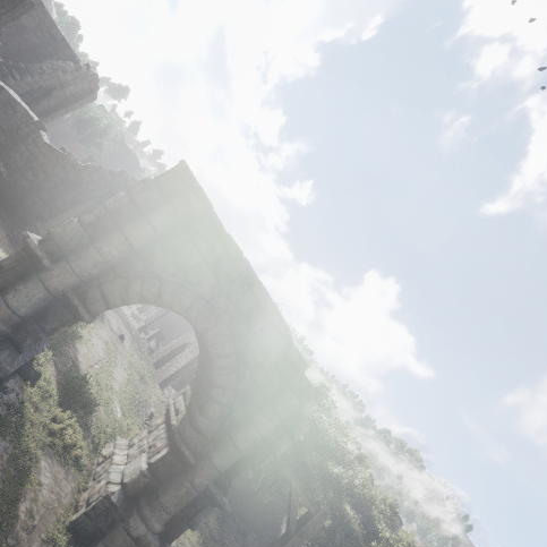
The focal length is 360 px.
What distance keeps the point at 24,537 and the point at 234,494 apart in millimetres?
14511

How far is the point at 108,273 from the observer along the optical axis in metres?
8.24

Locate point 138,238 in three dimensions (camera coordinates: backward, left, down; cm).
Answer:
(-819, 308, -80)

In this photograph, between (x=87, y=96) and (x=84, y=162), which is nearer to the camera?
(x=87, y=96)

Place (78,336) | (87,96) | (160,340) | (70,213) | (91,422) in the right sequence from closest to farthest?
(91,422) < (78,336) < (70,213) < (87,96) < (160,340)

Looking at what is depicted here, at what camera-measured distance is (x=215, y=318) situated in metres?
9.00

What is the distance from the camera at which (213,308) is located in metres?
9.01

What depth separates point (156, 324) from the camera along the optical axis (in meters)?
59.8

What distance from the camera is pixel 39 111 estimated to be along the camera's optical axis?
2421 centimetres

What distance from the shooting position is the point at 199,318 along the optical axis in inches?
349

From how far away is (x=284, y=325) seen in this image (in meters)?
9.61

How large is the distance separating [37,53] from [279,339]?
90.7ft

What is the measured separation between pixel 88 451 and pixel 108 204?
22.4 ft

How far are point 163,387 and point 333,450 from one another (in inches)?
595

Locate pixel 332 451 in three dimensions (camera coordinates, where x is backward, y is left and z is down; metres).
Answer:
(-20.05, -3.18, 9.77)

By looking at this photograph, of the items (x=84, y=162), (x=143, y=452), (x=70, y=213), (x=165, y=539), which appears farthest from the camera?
(x=84, y=162)

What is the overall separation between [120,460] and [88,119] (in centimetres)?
4865

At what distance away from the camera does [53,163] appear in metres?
17.0

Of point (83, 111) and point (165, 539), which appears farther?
point (83, 111)

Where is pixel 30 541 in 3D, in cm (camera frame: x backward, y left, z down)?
(-661, 446, 489)

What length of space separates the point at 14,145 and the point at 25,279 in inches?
494

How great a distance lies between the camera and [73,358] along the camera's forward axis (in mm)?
12696

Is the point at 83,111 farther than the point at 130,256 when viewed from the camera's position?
Yes
